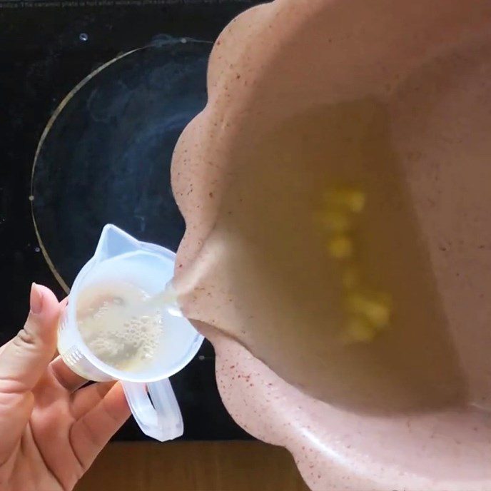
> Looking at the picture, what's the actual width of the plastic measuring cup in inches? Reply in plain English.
It's about 2.7 inches across.
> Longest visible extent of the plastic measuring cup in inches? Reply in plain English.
I'd put the plastic measuring cup at 4.6 inches.
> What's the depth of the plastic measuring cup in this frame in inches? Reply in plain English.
About 20.3 inches from the camera.
